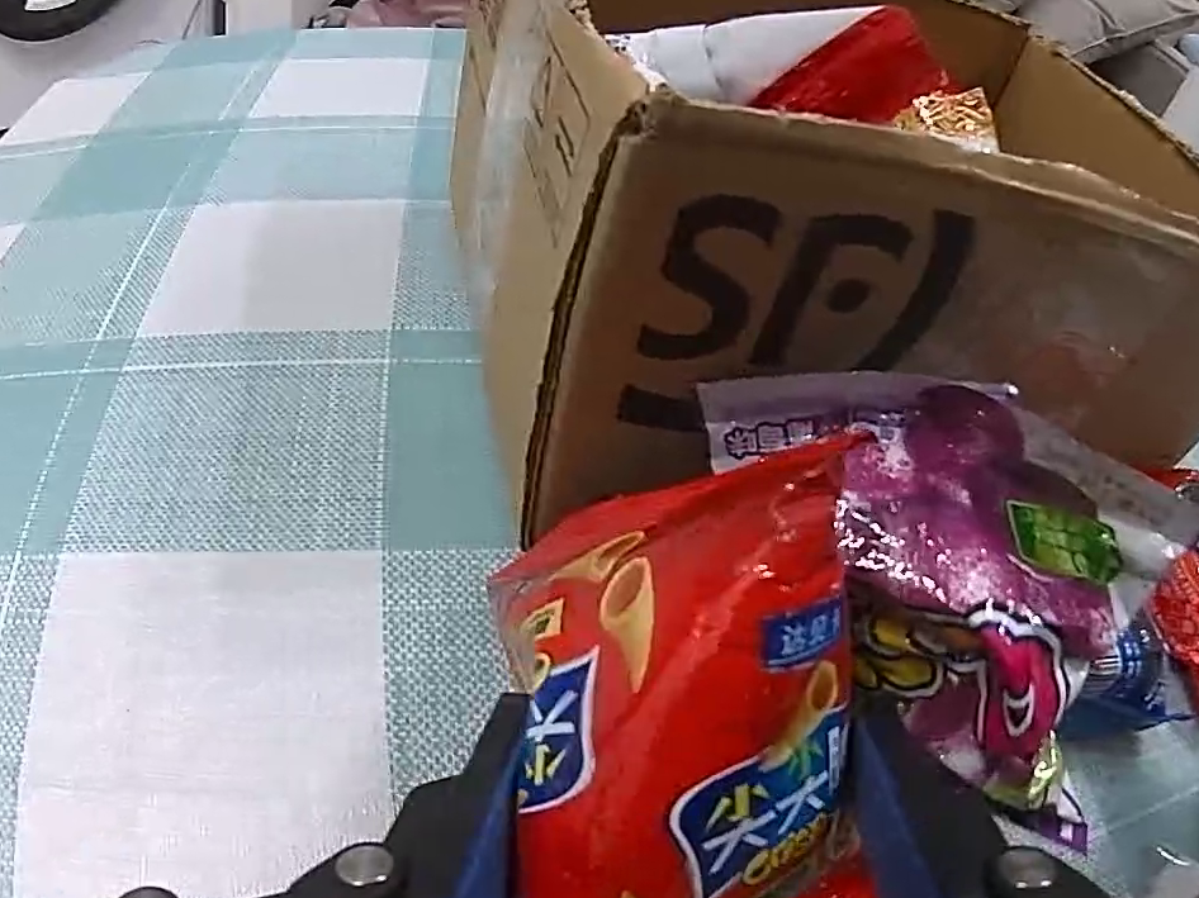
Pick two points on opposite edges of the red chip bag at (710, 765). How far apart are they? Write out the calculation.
True span ≈ 4.5 cm
Endpoints: (519, 772), (845, 761)
Span in the image = √((845 − 519)² + (772 − 761)²) = 326 px
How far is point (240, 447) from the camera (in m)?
0.190
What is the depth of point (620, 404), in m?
0.151
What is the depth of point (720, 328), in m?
0.140
